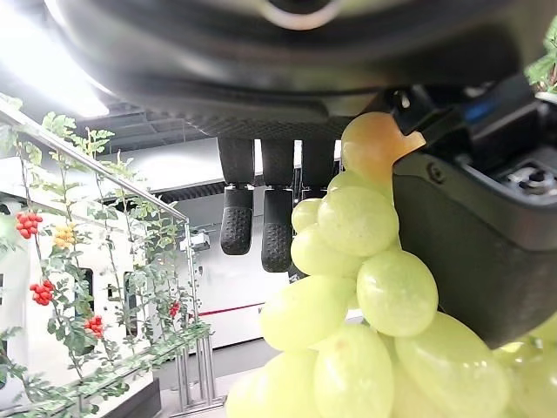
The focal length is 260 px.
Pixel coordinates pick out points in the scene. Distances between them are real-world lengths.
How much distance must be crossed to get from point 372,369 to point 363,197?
0.147ft

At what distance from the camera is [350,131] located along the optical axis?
3.45 inches

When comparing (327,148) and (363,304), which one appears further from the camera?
(327,148)

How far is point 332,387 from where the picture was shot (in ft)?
0.215

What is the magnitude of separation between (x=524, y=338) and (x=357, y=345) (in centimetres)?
4.4

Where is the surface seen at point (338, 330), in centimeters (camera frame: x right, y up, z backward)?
(1.4, -3.2, -7.6)

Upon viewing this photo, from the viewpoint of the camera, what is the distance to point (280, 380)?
0.075 metres

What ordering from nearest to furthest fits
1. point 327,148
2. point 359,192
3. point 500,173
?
point 500,173
point 359,192
point 327,148

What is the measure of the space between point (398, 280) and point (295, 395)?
0.139 ft

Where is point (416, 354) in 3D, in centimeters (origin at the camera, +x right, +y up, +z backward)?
(3.1, -3.4, -6.5)

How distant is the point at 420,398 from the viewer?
0.065 m

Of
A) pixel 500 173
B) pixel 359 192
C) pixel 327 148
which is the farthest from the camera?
pixel 327 148

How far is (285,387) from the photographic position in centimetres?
7.4

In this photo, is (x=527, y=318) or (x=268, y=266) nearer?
(x=527, y=318)

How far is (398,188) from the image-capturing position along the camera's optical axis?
0.074m

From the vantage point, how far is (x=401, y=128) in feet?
0.210

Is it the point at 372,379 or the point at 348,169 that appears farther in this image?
the point at 348,169

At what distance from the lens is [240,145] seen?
12.2 cm

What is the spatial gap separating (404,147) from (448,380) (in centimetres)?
6.1

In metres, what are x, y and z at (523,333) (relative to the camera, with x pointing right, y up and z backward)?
(0.057, -0.028, -0.064)

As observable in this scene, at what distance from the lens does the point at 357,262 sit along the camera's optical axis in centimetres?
7.9

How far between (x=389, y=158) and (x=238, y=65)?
0.053 m
